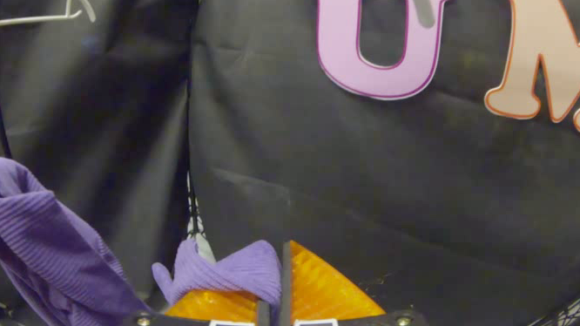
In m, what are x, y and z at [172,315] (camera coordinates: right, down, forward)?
(-0.040, 0.063, 0.079)

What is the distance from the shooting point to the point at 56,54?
0.433m

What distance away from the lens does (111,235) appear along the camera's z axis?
704mm

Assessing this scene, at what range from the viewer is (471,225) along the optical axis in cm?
46.6

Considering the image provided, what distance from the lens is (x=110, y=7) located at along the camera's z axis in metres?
0.442

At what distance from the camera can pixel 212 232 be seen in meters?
0.845

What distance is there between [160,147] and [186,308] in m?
0.728

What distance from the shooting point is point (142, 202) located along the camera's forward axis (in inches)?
28.73

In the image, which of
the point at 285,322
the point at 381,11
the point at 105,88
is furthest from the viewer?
the point at 105,88

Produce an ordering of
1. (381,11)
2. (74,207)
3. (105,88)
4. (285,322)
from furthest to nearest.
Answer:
(74,207) → (105,88) → (381,11) → (285,322)

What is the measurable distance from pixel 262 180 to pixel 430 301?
563 mm

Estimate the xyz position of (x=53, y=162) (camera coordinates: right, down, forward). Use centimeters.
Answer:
(-64.8, 2.5, 56.4)

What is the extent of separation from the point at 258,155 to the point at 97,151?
0.427m

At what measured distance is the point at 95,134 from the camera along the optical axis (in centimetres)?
57.4

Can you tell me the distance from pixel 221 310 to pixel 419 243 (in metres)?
0.561

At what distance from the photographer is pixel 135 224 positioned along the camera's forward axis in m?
0.738

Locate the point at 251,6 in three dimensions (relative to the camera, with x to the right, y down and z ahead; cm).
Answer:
(-9.2, -42.4, 56.7)

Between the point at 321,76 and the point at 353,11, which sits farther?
the point at 321,76

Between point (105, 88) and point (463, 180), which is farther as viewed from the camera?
point (105, 88)

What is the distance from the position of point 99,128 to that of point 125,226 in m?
0.354

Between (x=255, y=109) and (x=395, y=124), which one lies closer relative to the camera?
(x=395, y=124)

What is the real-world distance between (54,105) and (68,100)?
53mm

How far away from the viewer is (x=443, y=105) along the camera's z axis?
435 mm
